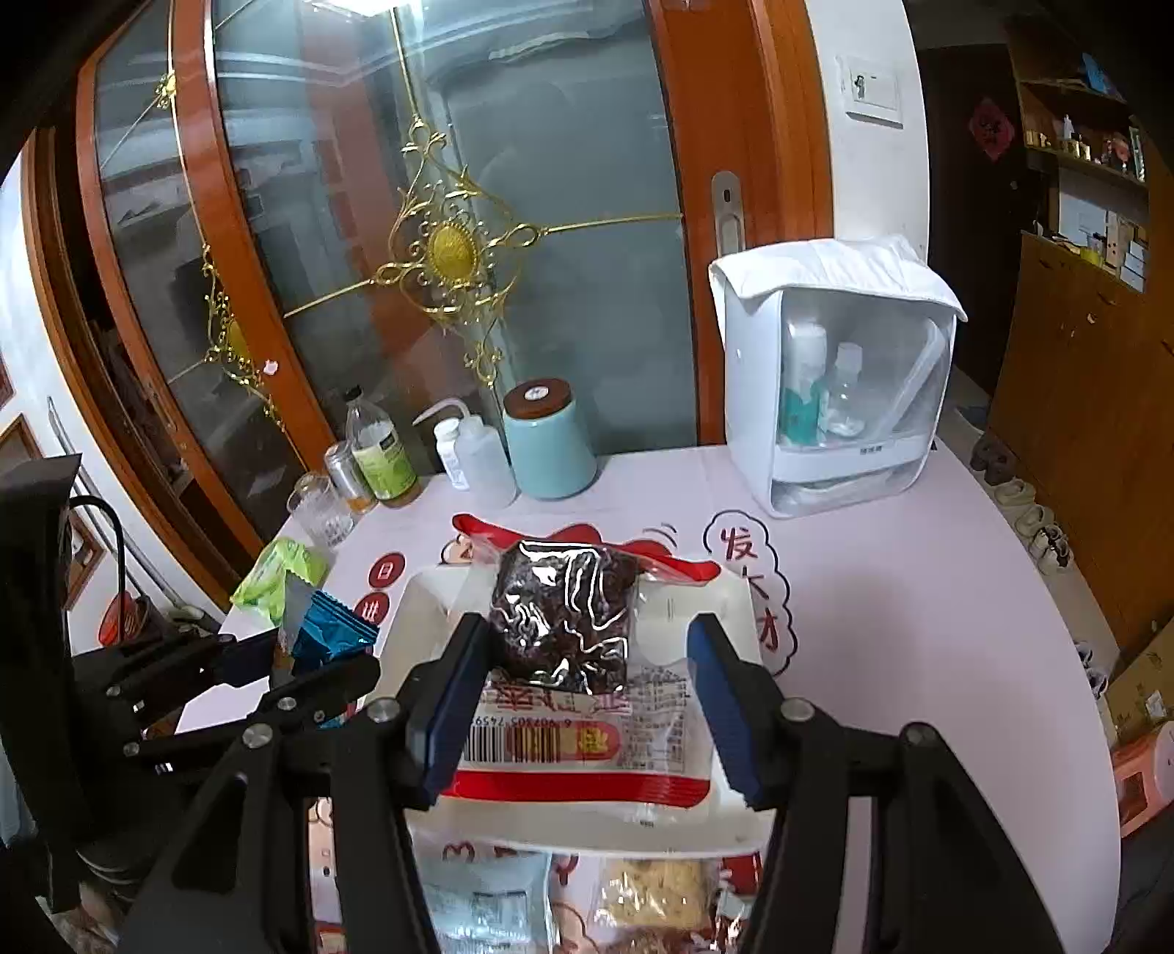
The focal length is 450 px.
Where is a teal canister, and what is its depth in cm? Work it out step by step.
Pixel: (552, 459)
Opposite edges: (530, 380), (564, 497)
Apparent size = sqrt((564 - 530)^2 + (497 - 380)^2) = 122 px
Real size ≈ 15.7 cm
Depth = focal length * real size / apparent size = 450 * 15.7 / 122 = 57.9 cm
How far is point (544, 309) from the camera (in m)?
0.545
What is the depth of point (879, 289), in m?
0.322
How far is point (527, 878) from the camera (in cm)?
24.0
